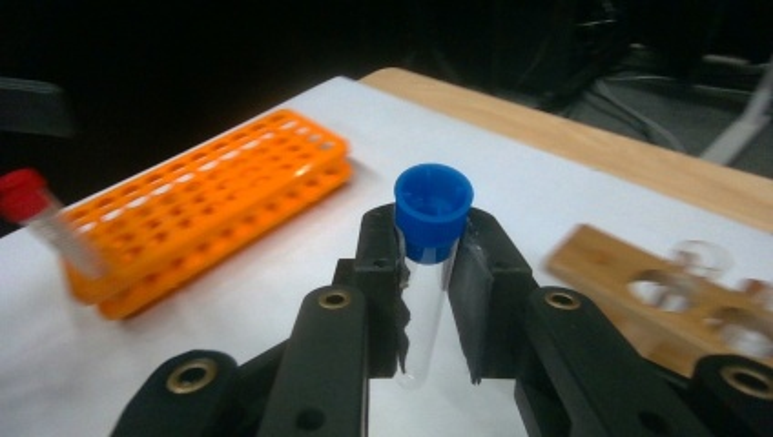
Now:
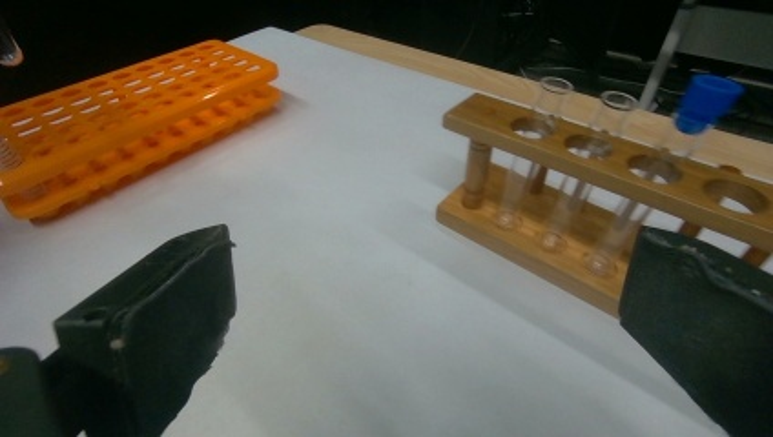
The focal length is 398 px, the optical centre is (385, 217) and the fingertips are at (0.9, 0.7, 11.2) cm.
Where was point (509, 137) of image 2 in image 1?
[631, 306]
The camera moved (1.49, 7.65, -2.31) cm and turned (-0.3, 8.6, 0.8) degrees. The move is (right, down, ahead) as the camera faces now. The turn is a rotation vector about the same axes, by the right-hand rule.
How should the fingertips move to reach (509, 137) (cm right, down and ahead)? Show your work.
In image 1: (631, 306)
Lens distortion: small
With the camera's turn undone = (631, 306) rotated by (0.3, -8.6, -0.8) degrees = (556, 294)
Disparity in y = 294 - 137 = 157 px
Pixels from centre = 294 - 217 = 77 px
Depth = (focal length * move down - pixels from centre * move ahead) / disparity = (398 * 7.65 - 77 * (-2.31)) / 157 = (3044.7 - (-177.87)) / 157 = 3222.57 / 157 = 20.5 cm
Right of the camera = (x - centre x) * depth / focal length = (509 - 385) * 20.5 / 398 = 6.4 cm
Down from the camera = (y - centre y) * depth / focal length = (137 - 217) * 20.5 / 398 = -4.1 cm
From the fingertips = (right, down, depth) - fingertips = (6.4, -4.1, 20.5) - (0.9, 0.7, 11.2) = (5.5, -4.8, 9.3) cm
Would closing now pinch that exact spot? no
